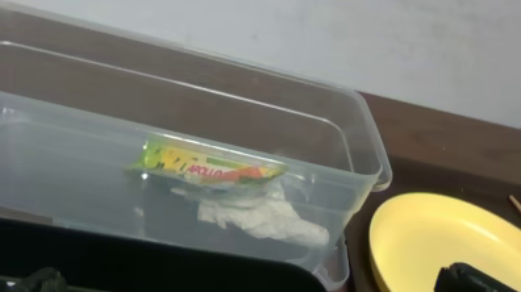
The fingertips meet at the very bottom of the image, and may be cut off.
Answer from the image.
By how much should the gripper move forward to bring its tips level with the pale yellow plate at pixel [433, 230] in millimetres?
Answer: 238
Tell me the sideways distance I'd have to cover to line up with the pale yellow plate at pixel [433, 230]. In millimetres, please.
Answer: 165 right
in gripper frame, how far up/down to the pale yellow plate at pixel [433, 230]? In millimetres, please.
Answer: 173 down
